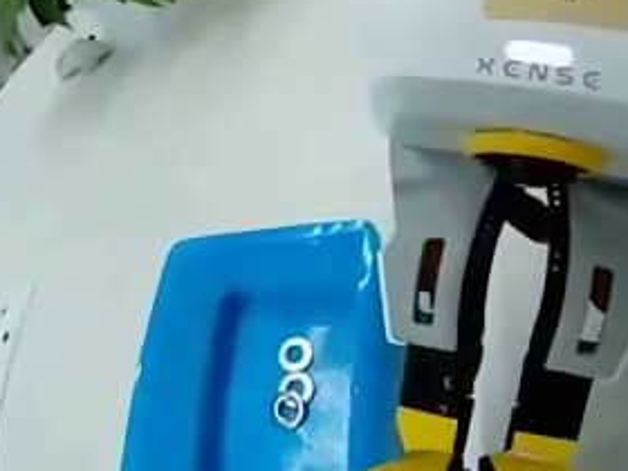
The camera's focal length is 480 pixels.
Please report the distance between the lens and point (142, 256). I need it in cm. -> 35.0 cm
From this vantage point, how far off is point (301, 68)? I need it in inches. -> 16.9 in
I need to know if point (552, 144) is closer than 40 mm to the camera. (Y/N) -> N
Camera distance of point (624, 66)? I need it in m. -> 0.057 m
